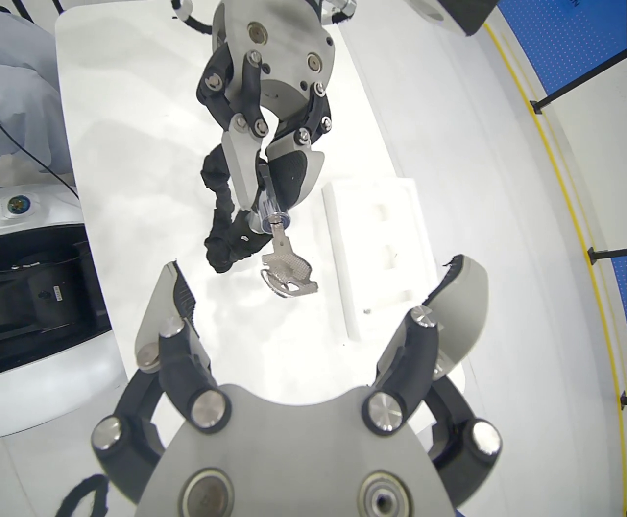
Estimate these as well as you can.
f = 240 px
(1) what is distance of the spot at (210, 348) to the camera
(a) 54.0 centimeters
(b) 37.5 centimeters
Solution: b
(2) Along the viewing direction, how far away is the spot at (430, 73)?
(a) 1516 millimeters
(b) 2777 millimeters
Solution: a
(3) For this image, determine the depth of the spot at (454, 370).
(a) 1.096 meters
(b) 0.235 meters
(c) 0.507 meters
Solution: c
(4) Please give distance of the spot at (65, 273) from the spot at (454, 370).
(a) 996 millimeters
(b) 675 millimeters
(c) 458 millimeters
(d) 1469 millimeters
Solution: a
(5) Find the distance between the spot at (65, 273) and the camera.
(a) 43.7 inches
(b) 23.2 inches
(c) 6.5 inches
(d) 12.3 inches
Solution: b
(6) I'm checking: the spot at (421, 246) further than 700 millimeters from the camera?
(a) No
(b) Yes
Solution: a
